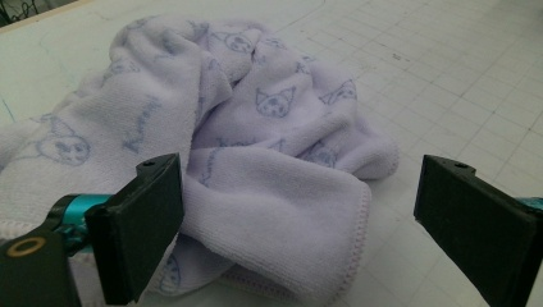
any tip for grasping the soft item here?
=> Pinch a raised fold and lift slowly.
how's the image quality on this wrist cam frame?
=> It's a bit dim and soft, but the main object is still easy to make out.
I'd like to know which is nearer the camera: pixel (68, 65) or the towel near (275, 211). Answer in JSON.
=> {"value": "towel near (275, 211)"}
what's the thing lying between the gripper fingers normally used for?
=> It's normally used for drying or wiping things.
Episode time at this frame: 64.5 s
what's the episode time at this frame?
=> 64.5 s
